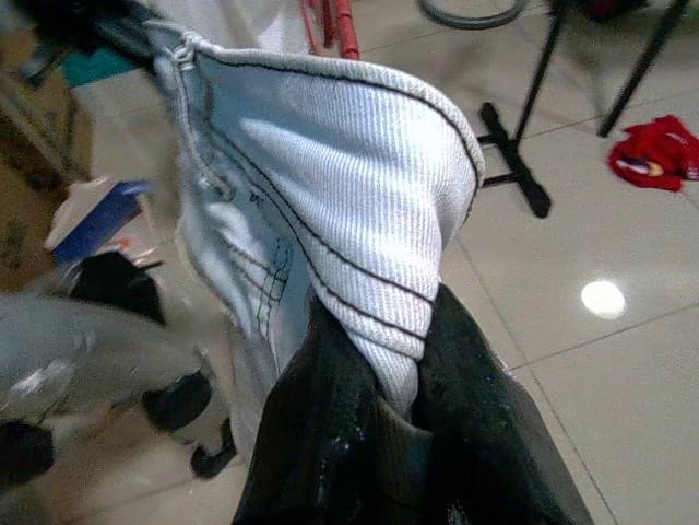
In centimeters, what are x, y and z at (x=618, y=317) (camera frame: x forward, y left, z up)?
(89.5, -55.2, -12.3)

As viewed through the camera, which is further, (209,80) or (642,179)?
(642,179)

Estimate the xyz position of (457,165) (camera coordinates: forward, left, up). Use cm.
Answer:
(6.8, -1.7, 1.4)

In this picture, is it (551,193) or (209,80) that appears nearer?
(209,80)

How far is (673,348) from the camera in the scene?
85.6 centimetres

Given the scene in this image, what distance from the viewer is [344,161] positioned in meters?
0.072

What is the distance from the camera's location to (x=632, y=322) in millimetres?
888

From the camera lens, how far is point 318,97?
7.5 cm

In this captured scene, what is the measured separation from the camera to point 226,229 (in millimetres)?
146

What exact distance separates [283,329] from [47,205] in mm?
1156

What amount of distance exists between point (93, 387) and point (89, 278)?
1.932 feet

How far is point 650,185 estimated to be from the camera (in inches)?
40.79

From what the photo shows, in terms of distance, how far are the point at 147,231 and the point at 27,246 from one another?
10.98 inches

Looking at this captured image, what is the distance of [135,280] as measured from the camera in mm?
901

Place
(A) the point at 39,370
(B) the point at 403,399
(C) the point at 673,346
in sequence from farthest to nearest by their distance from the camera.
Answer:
(C) the point at 673,346
(A) the point at 39,370
(B) the point at 403,399

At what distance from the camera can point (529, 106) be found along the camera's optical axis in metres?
0.990

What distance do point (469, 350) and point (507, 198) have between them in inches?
42.69

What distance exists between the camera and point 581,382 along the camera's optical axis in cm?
84.4

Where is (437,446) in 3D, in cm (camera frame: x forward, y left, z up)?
(6.1, -1.2, -2.6)

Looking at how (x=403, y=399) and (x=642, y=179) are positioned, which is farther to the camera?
(x=642, y=179)

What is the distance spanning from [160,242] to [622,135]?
4.070 feet

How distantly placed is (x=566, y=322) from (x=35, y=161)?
4.087 feet

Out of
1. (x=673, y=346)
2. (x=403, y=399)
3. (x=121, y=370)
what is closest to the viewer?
(x=403, y=399)
